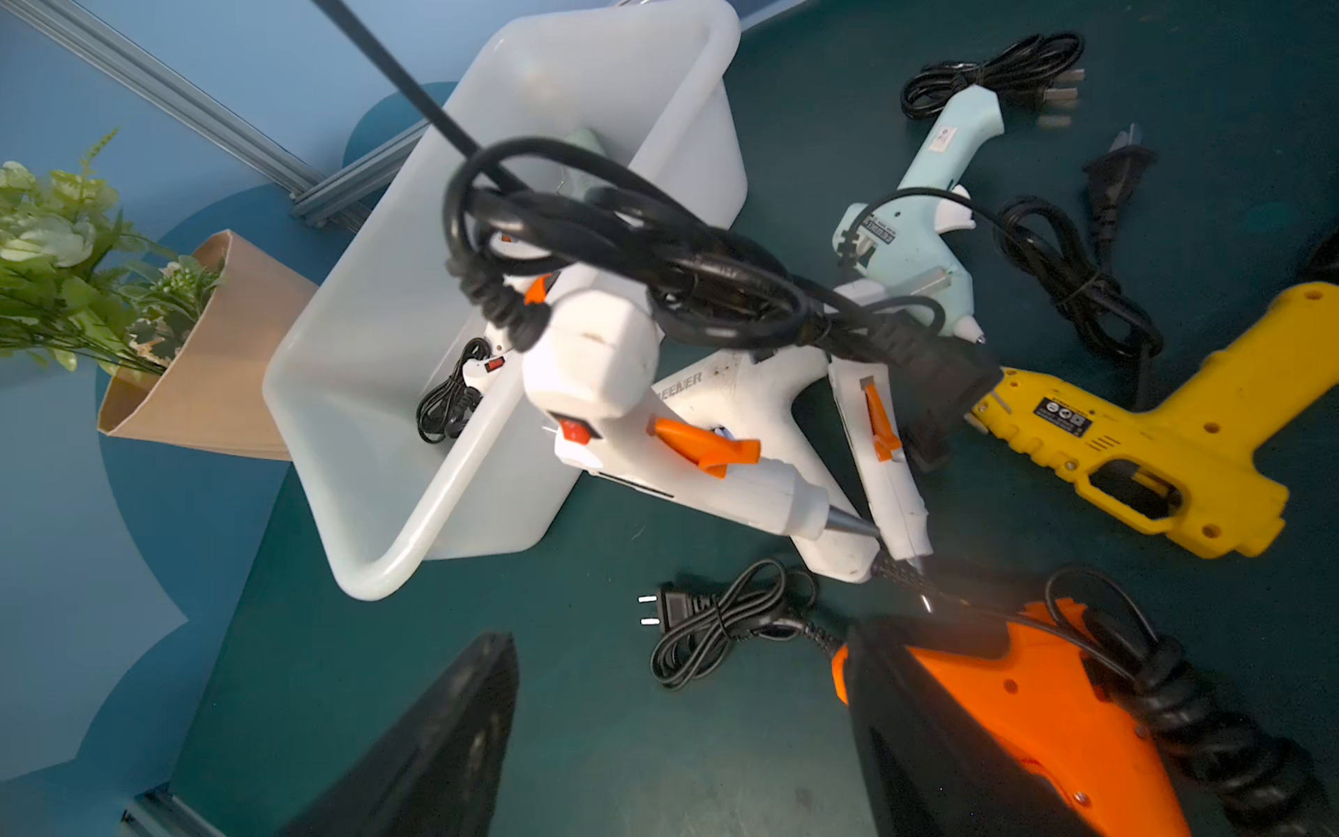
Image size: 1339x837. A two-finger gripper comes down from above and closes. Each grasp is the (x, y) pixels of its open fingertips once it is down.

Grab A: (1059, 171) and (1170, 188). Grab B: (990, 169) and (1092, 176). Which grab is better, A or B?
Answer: A

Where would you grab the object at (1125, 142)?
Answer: [[1057, 182], [1165, 190]]

